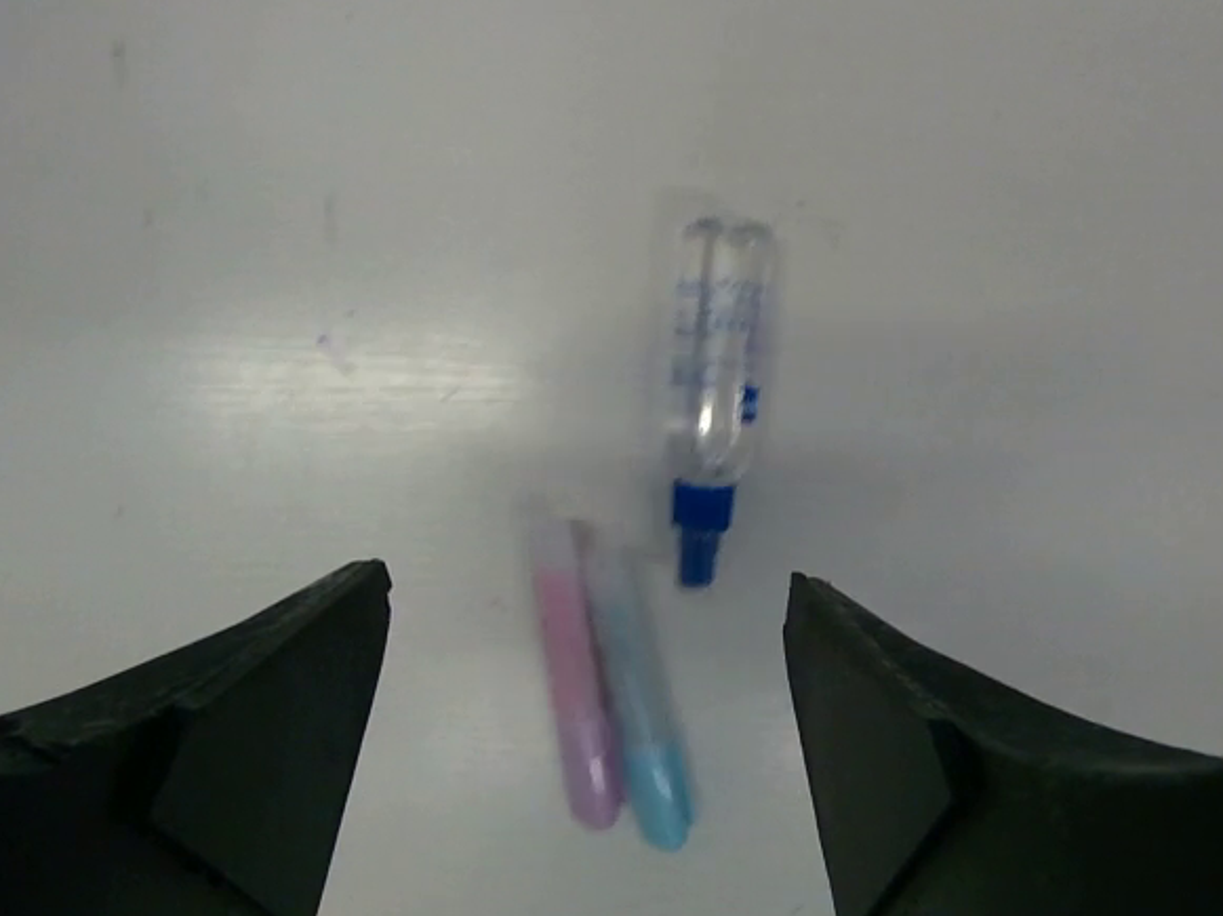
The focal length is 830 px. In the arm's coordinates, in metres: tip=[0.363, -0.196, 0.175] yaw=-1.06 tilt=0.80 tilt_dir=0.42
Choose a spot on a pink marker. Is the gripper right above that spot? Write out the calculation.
Pink marker: at (588, 744)
Spot straight below the gripper: (557, 500)
Offset right in the image: about 0.011 m
Offset up in the image: about -0.089 m
Image right, in the arm's axes = (cos(yaw), sin(yaw)) = (cos(-1.06), sin(-1.06)) = (0.489, -0.872)
Image up, in the arm's axes = (-sin(yaw), cos(yaw)) = (0.872, 0.489)
Move = offset right * image right + offset up * image up = 0.011 * (0.489, -0.872) + (-0.089) * (0.872, 0.489) = (-0.072, -0.053) m
Target = tip + move = (0.363, -0.196) + (-0.072, -0.053) = (0.291, -0.249) m
Distance to move = sqrt((-0.072)^2 + (-0.053)^2) = 0.089 m
Lined up (within 0.02 m)? 0.089 >= 0.02, so no
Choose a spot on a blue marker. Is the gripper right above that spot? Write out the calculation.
Blue marker: at (653, 759)
Spot straight below the gripper: (557, 500)
Offset right in the image: about 0.036 m
Offset up in the image: about -0.095 m
Image right, in the arm's axes = (cos(yaw), sin(yaw)) = (cos(-1.06), sin(-1.06)) = (0.489, -0.872)
Image up, in the arm's axes = (-sin(yaw), cos(yaw)) = (0.872, 0.489)
Move = offset right * image right + offset up * image up = 0.036 * (0.489, -0.872) + (-0.095) * (0.872, 0.489) = (-0.065, -0.078) m
Target = tip + move = (0.363, -0.196) + (-0.065, -0.078) = (0.298, -0.274) m
Distance to move = sqrt((-0.065)^2 + (-0.078)^2) = 0.102 m
Lined up (within 0.02 m)? 0.102 >= 0.02, so no
